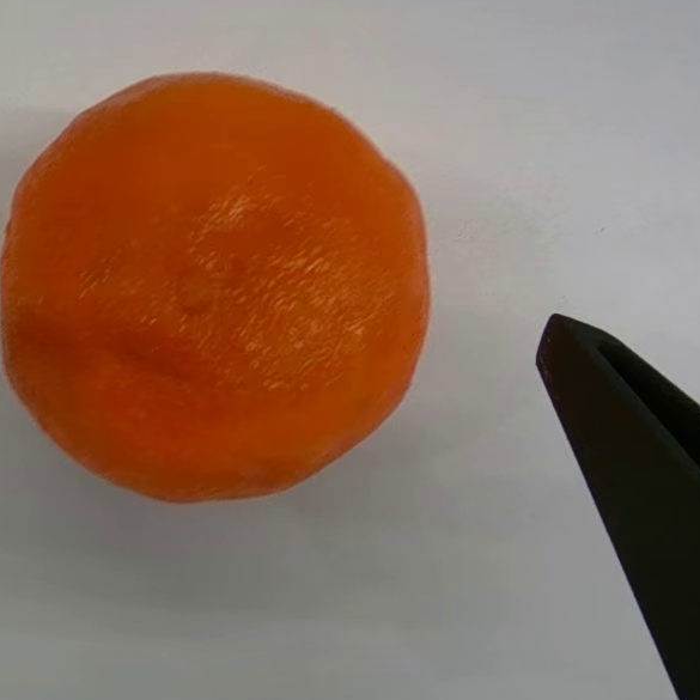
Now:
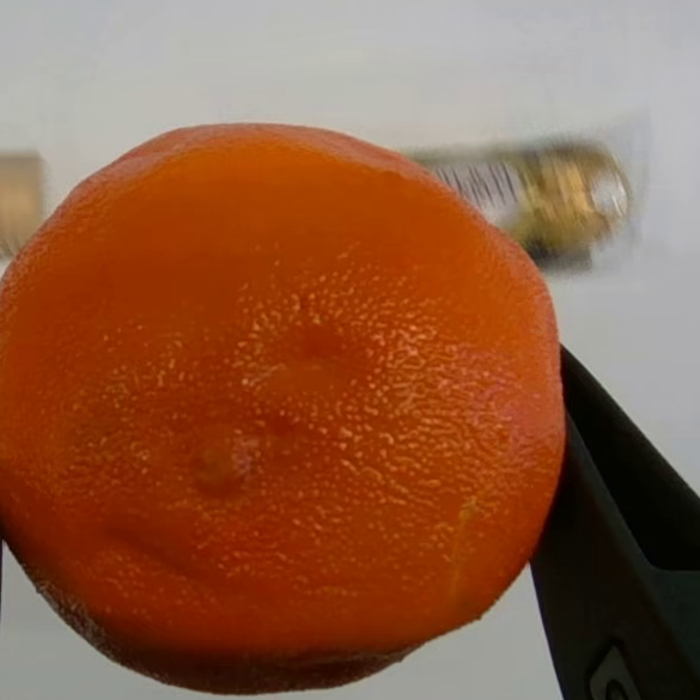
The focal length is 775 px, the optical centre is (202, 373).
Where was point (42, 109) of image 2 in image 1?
out of view
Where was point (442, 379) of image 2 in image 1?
moved
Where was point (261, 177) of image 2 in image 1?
moved
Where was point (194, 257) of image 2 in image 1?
moved
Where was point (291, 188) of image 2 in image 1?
moved
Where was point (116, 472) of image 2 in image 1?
moved
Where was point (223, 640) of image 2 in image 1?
on the gripper
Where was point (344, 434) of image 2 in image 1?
moved
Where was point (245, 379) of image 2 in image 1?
moved
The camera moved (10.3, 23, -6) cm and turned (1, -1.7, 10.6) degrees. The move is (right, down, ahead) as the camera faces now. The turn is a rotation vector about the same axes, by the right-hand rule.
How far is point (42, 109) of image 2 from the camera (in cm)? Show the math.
Match in image 1: out of view, so can't triangulate
Depth ≈ 26.1 cm
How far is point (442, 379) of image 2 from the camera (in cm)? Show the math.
Match in image 1: it moved, so can't triangulate
Depth ≈ 7.3 cm
